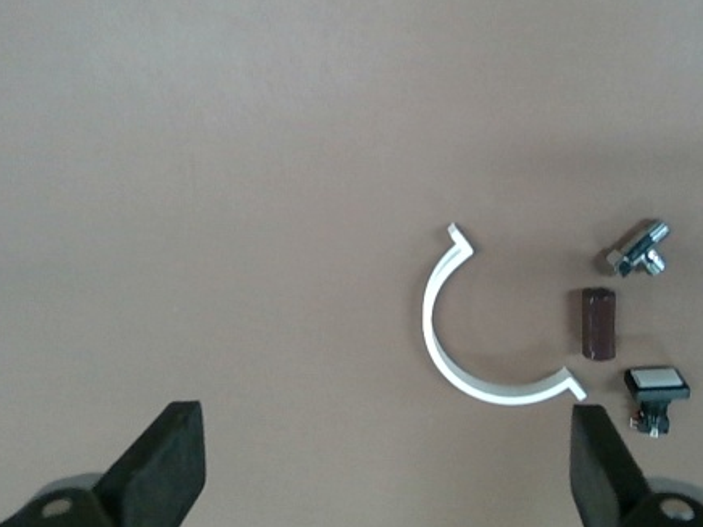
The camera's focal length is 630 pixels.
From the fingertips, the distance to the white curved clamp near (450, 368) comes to 41.9 cm.
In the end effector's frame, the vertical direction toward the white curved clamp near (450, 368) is down.
